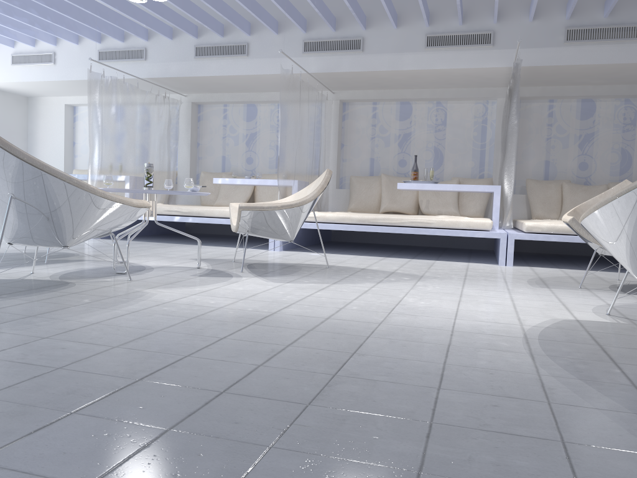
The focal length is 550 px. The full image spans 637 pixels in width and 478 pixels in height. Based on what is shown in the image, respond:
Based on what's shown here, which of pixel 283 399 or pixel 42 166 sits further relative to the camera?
pixel 42 166

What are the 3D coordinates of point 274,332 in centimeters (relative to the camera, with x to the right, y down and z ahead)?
(-17, 35, 207)

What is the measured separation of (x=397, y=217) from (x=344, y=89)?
2.73 meters

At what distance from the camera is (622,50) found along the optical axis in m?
5.48

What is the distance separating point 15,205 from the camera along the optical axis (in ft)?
8.98

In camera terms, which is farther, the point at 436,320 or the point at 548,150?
the point at 548,150

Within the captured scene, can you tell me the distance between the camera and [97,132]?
20.3 feet

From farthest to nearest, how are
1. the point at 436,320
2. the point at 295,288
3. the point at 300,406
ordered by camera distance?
the point at 295,288, the point at 436,320, the point at 300,406

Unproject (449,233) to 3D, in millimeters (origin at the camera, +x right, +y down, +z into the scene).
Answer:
(1198, -54, 5047)

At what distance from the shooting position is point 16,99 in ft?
28.0

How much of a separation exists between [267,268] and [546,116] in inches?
179

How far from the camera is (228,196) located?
7.58m

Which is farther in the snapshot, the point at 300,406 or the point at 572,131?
the point at 572,131

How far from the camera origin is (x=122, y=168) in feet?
21.9

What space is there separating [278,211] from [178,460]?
9.00 ft

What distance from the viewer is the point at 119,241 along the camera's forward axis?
5936mm

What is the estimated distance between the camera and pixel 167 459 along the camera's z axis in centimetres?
103

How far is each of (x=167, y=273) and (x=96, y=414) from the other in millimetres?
2405

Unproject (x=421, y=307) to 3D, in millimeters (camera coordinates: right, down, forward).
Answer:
(507, 335, 2716)

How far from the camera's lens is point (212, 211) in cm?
571

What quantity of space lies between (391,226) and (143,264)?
2.32 meters

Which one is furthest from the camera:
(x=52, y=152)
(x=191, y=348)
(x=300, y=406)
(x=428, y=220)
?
(x=52, y=152)

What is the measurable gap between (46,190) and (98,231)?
36cm
